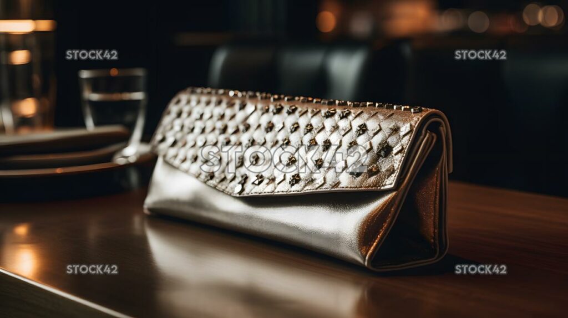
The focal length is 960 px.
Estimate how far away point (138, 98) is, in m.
1.124
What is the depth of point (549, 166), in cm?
135.2
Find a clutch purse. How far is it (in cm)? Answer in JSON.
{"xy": [308, 174], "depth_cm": 79.8}
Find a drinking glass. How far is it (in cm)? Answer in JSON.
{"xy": [115, 103], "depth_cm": 110.9}
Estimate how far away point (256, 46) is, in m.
1.519
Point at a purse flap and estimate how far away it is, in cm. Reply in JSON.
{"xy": [285, 142], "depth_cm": 82.3}
